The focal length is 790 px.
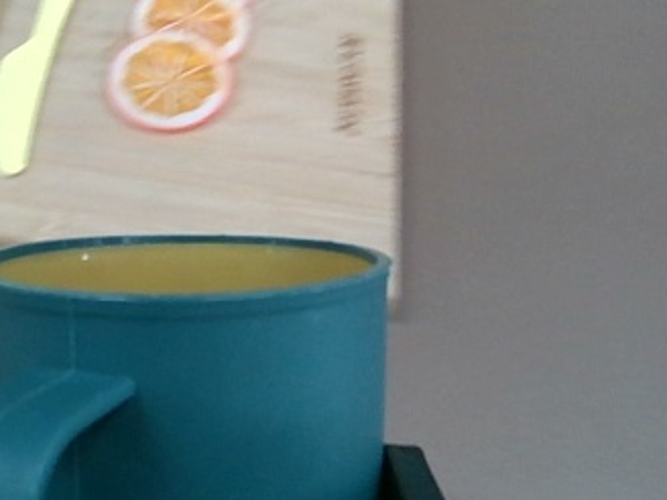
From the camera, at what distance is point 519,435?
321 mm

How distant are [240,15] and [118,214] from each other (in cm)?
13.4

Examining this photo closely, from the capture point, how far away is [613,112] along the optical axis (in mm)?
431

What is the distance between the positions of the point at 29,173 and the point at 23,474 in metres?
0.265

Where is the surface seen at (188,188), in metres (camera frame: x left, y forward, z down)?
(0.063, 0.337, -0.027)

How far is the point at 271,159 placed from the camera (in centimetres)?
35.3

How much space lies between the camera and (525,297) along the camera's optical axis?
1.170 feet

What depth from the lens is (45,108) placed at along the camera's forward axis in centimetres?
34.6

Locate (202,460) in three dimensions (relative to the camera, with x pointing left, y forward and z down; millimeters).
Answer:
(18, 106, 28)

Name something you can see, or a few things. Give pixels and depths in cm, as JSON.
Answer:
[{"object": "cup", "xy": [173, 440], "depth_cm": 10.5}]

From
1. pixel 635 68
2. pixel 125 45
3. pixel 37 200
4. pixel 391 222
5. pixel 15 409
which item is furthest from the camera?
pixel 635 68

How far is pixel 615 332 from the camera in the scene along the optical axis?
35.6 centimetres

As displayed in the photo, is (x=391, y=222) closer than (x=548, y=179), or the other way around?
(x=391, y=222)

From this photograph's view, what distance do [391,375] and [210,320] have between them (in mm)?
227

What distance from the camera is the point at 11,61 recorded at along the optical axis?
1.155ft

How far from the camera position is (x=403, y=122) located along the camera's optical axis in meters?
0.401

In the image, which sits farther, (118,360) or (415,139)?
(415,139)

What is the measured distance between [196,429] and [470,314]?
253mm
